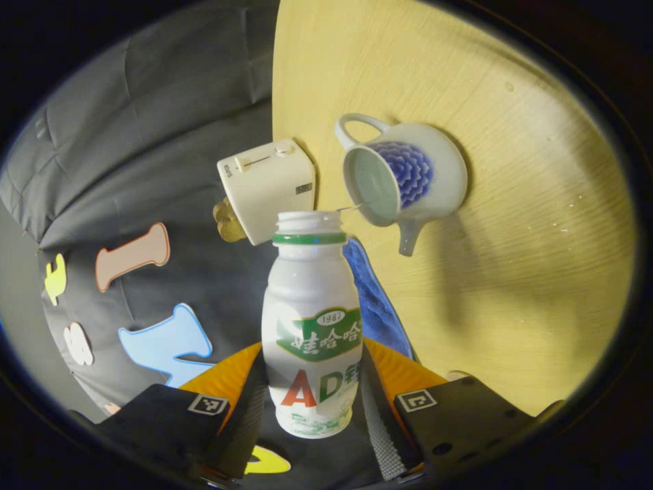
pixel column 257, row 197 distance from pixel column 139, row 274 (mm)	479
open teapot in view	yes
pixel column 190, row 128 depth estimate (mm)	513
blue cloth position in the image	column 371, row 292
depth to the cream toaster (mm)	363
